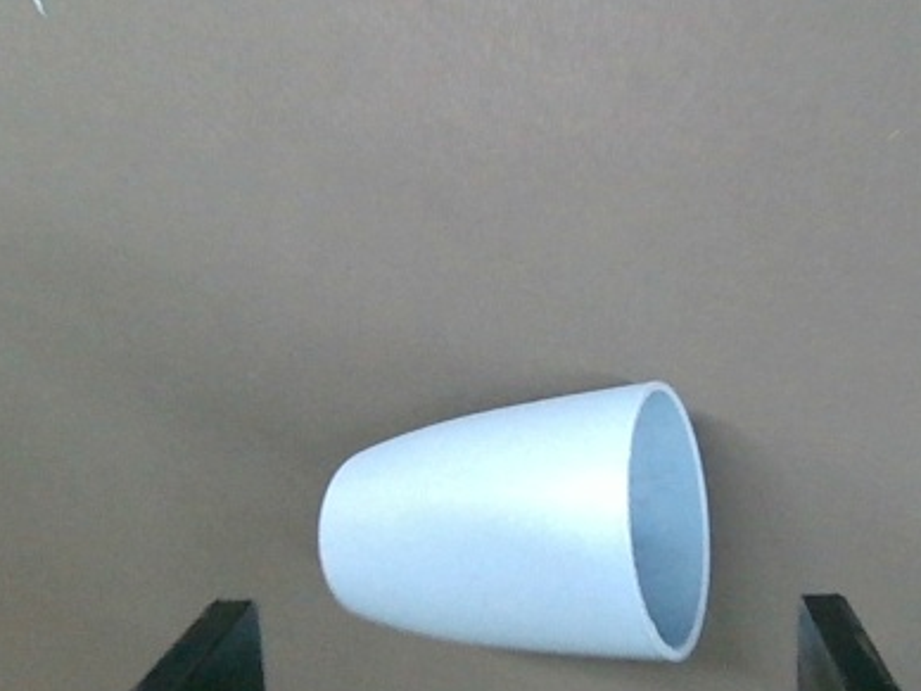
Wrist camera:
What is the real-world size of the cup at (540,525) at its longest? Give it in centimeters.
I'd guess 11.7 centimeters.
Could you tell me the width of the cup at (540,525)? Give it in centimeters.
The cup at (540,525): about 6.8 centimeters.
